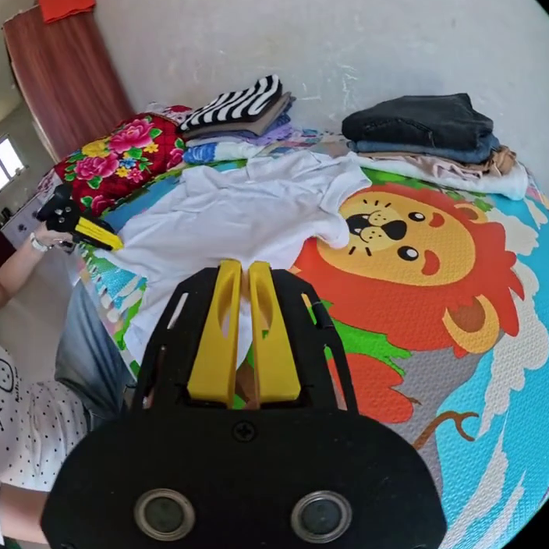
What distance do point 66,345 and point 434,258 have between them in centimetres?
106.4

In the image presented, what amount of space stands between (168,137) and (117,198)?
0.486 m

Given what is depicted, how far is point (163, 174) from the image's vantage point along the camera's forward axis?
41.51 inches

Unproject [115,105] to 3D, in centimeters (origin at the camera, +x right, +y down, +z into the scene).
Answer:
(-130.8, -144.7, 119.7)

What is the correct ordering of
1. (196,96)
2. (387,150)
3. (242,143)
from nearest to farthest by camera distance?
(387,150)
(242,143)
(196,96)

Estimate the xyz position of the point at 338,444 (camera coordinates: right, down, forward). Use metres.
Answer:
(0.018, 0.043, 0.045)

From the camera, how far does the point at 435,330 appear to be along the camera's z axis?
0.256 meters

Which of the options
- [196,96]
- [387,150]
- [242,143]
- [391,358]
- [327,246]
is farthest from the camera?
[196,96]

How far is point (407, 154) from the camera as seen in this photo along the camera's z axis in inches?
20.29

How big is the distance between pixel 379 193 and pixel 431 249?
0.726ft

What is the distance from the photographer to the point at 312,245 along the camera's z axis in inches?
16.51

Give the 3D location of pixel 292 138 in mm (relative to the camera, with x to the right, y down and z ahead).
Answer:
(113, -699, 1010)

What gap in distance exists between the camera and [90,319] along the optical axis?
608 millimetres

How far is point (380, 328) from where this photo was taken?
0.280m

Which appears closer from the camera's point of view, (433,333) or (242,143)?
(433,333)

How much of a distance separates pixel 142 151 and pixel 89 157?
355 mm

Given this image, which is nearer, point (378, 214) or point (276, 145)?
point (378, 214)

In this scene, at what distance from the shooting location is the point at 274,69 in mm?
810

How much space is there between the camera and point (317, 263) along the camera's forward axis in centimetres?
38.6

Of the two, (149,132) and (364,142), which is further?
(149,132)

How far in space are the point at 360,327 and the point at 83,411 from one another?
2.450 feet

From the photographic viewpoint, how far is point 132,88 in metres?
1.194

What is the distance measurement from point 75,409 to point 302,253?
2.401ft
